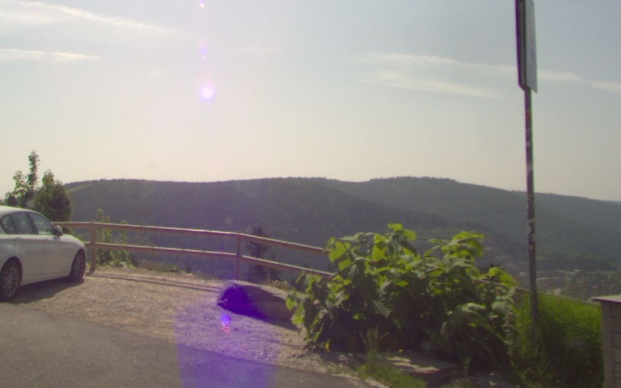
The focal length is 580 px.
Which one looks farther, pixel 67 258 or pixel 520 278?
pixel 67 258

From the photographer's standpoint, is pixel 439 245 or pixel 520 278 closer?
pixel 520 278

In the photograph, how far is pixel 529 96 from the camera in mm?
5904

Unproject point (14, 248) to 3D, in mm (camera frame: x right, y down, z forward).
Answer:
(-4671, 854, 8598)

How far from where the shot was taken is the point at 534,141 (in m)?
5.90

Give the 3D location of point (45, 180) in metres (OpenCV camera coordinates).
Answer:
(-9.49, -0.42, 19.59)

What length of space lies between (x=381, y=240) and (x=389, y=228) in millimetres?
414

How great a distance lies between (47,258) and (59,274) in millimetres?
624

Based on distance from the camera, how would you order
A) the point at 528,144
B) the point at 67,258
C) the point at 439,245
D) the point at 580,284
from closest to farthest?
1. the point at 528,144
2. the point at 580,284
3. the point at 439,245
4. the point at 67,258

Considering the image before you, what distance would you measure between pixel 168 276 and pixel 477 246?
24.5 ft

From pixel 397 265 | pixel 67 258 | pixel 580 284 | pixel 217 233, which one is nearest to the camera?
pixel 580 284

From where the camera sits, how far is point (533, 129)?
5907 millimetres

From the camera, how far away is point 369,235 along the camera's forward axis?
729cm

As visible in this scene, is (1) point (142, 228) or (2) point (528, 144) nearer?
(2) point (528, 144)

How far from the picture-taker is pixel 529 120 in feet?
19.5

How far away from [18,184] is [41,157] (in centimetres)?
121

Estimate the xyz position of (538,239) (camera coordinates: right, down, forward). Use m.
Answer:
(2.07, 0.40, 5.88)

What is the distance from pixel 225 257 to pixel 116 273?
248cm

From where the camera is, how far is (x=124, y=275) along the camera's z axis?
486 inches

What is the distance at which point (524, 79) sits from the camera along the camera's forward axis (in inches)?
232

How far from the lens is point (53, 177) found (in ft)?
67.6

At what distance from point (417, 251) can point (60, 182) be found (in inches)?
630

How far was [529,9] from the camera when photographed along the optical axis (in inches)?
229
